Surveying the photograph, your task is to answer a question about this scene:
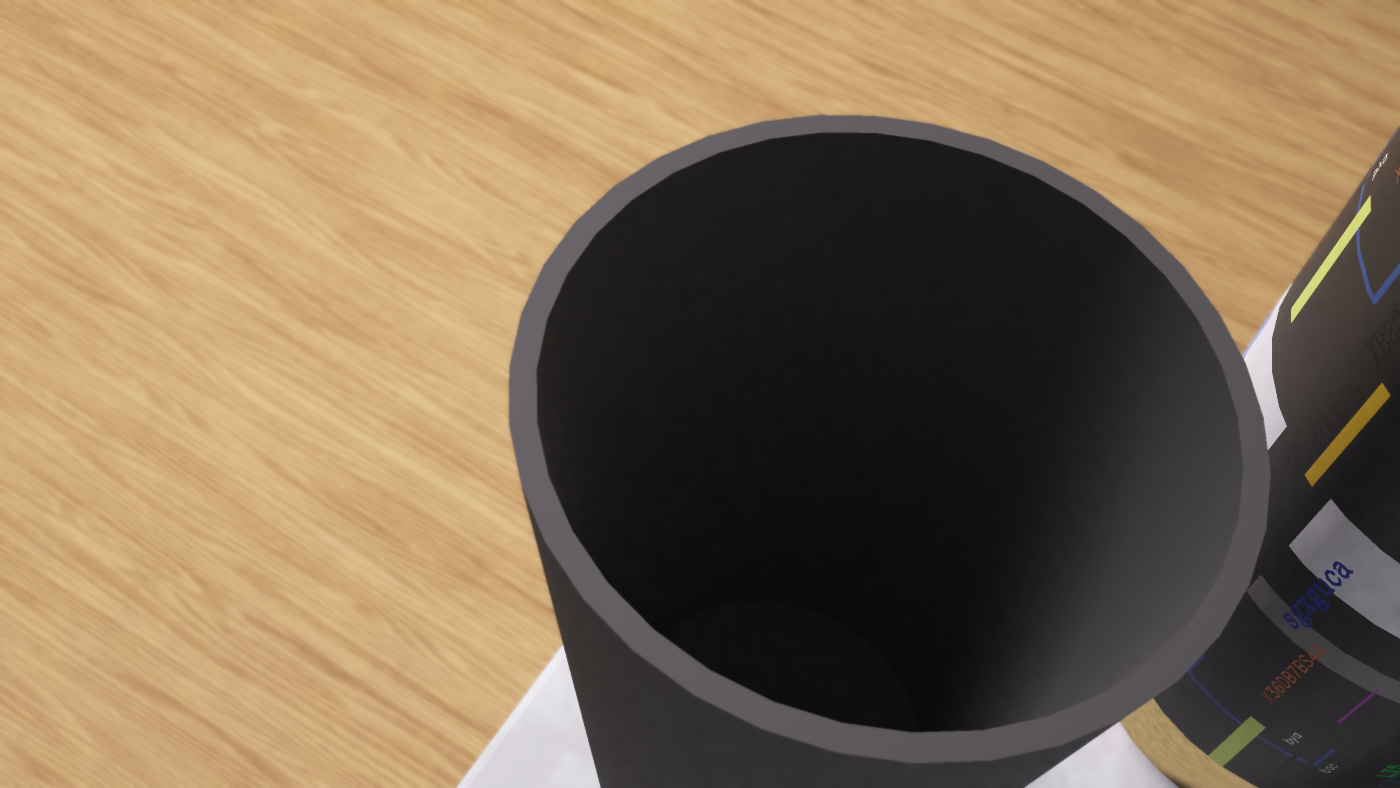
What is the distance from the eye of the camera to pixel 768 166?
0.184 metres

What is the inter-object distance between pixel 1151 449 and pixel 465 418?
1015 millimetres

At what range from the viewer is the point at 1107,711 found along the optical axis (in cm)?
14.3

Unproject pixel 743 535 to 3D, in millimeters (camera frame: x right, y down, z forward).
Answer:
(7, 24, 248)

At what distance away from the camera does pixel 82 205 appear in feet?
4.108

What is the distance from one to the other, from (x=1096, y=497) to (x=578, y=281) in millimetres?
76

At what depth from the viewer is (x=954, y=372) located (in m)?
0.210

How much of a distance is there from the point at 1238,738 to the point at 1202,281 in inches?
45.16

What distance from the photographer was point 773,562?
25.6 cm

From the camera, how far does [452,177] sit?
1.305 m

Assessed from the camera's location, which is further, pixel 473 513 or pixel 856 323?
pixel 473 513

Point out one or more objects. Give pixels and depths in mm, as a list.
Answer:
- cup [875,461]: 230 mm

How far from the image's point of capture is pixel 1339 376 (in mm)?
186

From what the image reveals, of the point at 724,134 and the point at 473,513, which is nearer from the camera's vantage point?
the point at 724,134

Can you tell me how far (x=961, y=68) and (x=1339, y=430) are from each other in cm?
130.3

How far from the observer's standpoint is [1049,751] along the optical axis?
142mm

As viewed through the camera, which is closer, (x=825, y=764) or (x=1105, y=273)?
(x=825, y=764)

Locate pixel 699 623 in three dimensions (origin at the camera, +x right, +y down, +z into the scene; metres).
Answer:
(0.000, 0.041, 0.262)
